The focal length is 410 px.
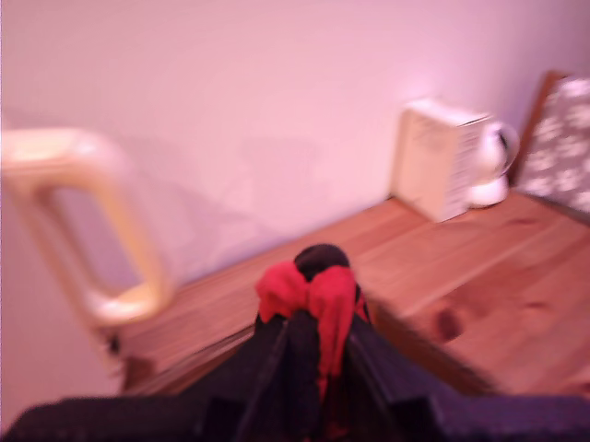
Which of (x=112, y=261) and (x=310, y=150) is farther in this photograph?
(x=310, y=150)

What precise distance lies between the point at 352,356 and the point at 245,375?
0.026 metres

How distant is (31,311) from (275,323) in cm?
22.1

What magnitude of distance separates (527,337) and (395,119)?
30.6 cm

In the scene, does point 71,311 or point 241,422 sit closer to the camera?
point 241,422

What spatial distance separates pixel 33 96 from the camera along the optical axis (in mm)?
324

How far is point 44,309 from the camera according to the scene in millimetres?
270

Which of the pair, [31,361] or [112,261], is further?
[112,261]

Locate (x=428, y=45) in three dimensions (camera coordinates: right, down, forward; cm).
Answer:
(16.2, -22.3, 52.0)

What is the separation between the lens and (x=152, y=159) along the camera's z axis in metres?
0.403

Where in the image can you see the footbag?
(312, 284)

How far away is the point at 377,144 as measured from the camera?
0.563 m

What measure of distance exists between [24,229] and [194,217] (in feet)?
0.738

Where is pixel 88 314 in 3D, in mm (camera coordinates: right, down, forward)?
(-152, 65, 303)

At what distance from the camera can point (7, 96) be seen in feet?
1.033

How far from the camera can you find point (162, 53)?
359 mm

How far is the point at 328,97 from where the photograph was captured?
478 millimetres

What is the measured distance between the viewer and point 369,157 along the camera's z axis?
56.8cm
